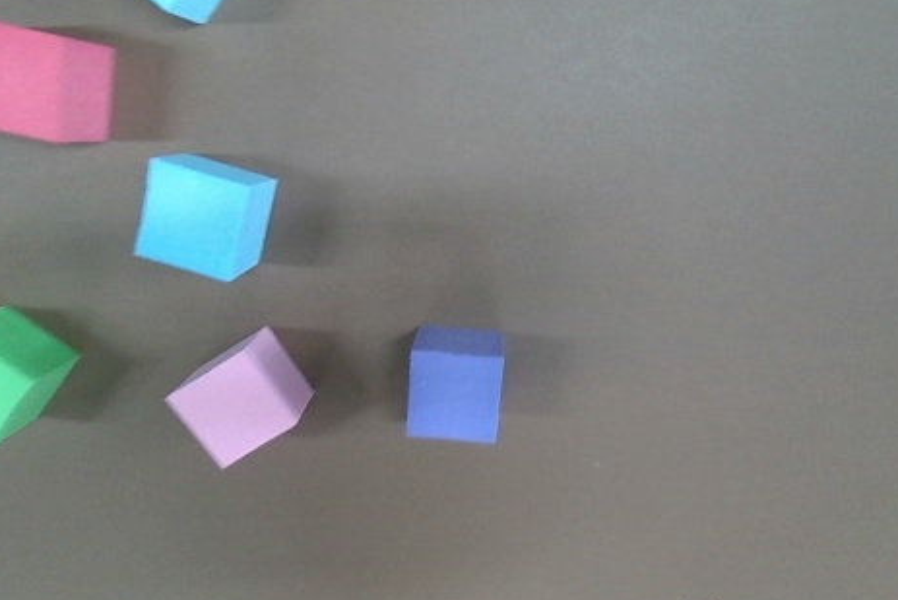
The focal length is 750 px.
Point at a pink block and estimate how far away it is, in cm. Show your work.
Pixel: (26, 82)
Endpoints: (19, 135), (40, 32)
Span in the image = √((40 − 19)² + (135 − 32)²) = 105 px
Actual span ≈ 6.0 cm
Depth = focal length × actual span / span in the image = 750 × 6.0 / 105 = 42.9 cm
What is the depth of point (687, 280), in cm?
53.0
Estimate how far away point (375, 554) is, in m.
0.587
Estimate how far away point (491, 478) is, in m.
0.571
